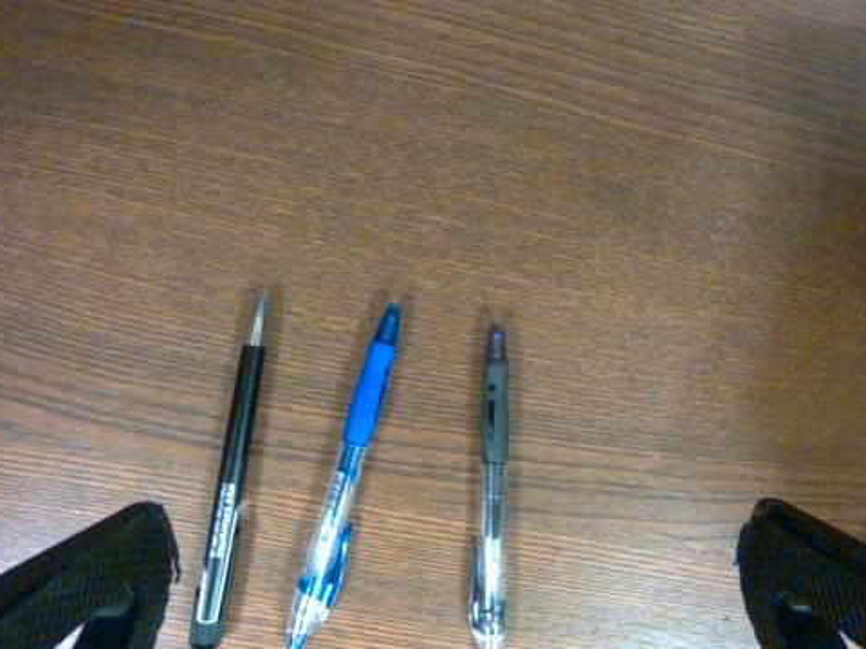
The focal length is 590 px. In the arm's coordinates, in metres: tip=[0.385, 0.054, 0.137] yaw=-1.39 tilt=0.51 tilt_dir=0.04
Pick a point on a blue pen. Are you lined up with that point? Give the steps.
Blue pen: at (323, 575)
Going straight down, the gripper lands at: (437, 424)
Offset right in the picture ≈ -0.043 m
Offset up in the picture ≈ -0.057 m
Picture right, in the arm's axes = (cos(yaw), sin(yaw)) = (cos(-1.39), sin(-1.39)) = (0.180, -0.984)
Picture up, in the arm's axes = (-sin(yaw), cos(yaw)) = (0.984, 0.180)
Move = offset right × picture right + offset up × picture up = -0.043 × (0.180, -0.984) + (-0.057) × (0.984, 0.180) = (-0.064, 0.032) m
Goal = tip + move = (0.385, 0.054) + (-0.064, 0.032) = (0.321, 0.086) m
Distance to move = √((-0.064)² + 0.032²) = 0.072 m
Lined up (within 0.02 m)? 0.072 ≥ 0.02, so no
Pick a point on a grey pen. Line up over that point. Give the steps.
Grey pen: at (488, 588)
Going straight down, the gripper lands at: (437, 424)
Offset right in the picture ≈ 0.021 m
Offset up in the picture ≈ -0.064 m
Picture right, in the arm's axes = (cos(yaw), sin(yaw)) = (cos(-1.39), sin(-1.39)) = (0.180, -0.984)
Picture up, in the arm's axes = (-sin(yaw), cos(yaw)) = (0.984, 0.180)
Move = offset right × picture right + offset up × picture up = 0.021 × (0.180, -0.984) + (-0.064) × (0.984, 0.180) = (-0.059, -0.032) m
Goal = tip + move = (0.385, 0.054) + (-0.059, -0.032) = (0.326, 0.022) m
Distance to move = √((-0.059)² + (-0.032)²) = 0.067 m
Lined up already (within 0.02 m)? 0.067 ≥ 0.02, so no
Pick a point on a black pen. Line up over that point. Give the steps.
Black pen: at (215, 566)
Going straight down, the gripper lands at: (437, 424)
Offset right in the picture ≈ -0.084 m
Offset up in the picture ≈ -0.052 m
Picture right, in the arm's axes = (cos(yaw), sin(yaw)) = (cos(-1.39), sin(-1.39)) = (0.180, -0.984)
Picture up, in the arm's axes = (-sin(yaw), cos(yaw)) = (0.984, 0.180)
Move = offset right × picture right + offset up × picture up = -0.084 × (0.180, -0.984) + (-0.052) × (0.984, 0.180) = (-0.066, 0.073) m
Goal = tip + move = (0.385, 0.054) + (-0.066, 0.073) = (0.319, 0.127) m
Distance to move = √((-0.066)² + 0.073²) = 0.098 m
Lined up already (within 0.02 m)? 0.098 ≥ 0.02, so no
